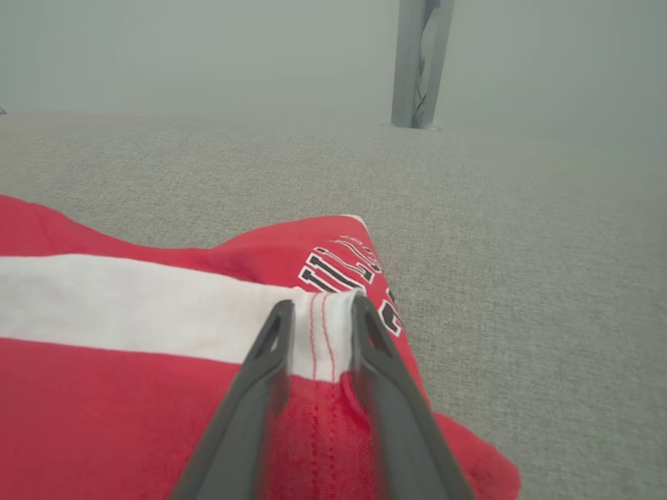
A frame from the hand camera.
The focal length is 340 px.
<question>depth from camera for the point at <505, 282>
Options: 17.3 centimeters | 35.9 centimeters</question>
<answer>17.3 centimeters</answer>
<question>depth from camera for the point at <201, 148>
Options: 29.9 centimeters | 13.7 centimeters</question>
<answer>29.9 centimeters</answer>
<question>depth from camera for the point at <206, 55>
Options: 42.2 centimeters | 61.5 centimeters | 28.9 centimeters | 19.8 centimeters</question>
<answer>61.5 centimeters</answer>
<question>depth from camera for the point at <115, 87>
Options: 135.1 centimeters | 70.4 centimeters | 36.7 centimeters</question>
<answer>70.4 centimeters</answer>
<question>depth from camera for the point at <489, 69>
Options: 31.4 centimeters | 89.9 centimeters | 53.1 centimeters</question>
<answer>53.1 centimeters</answer>
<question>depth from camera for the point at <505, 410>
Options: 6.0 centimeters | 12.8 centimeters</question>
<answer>12.8 centimeters</answer>
